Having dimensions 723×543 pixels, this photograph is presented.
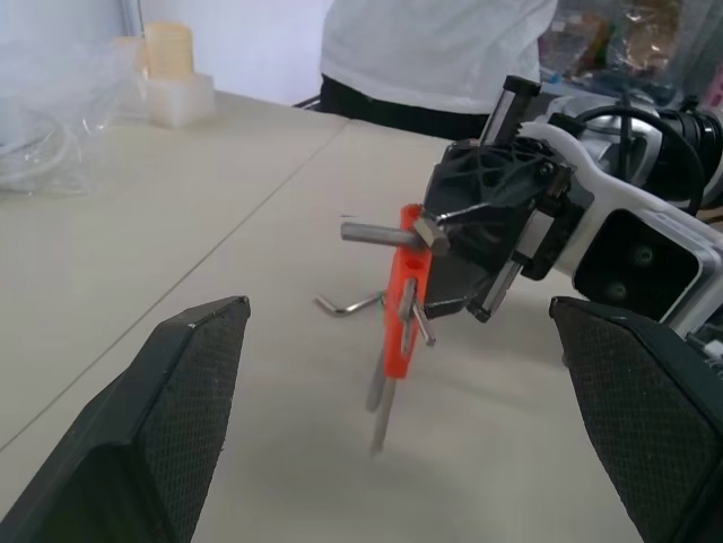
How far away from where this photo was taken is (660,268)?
6.36 inches

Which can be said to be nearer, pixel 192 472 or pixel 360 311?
pixel 192 472

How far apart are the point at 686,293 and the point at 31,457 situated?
0.988 feet

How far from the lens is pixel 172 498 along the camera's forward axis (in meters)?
0.064

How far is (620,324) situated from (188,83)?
0.628 m

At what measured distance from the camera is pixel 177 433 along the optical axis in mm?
66

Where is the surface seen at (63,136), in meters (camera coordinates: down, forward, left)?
(-0.135, 0.433, 0.292)

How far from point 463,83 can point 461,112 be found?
0.048 m

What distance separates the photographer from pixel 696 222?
16.2 centimetres

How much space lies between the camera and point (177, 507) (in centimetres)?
6.6

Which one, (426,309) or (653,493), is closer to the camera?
(653,493)

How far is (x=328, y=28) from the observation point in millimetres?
759

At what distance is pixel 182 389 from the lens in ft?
0.222

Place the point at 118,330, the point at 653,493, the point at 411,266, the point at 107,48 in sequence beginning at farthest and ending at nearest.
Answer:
the point at 107,48 → the point at 118,330 → the point at 411,266 → the point at 653,493

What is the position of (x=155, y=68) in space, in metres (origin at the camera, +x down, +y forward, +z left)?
(-0.258, 0.556, 0.259)

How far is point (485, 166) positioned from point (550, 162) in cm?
2.7

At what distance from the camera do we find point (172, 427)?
0.211ft
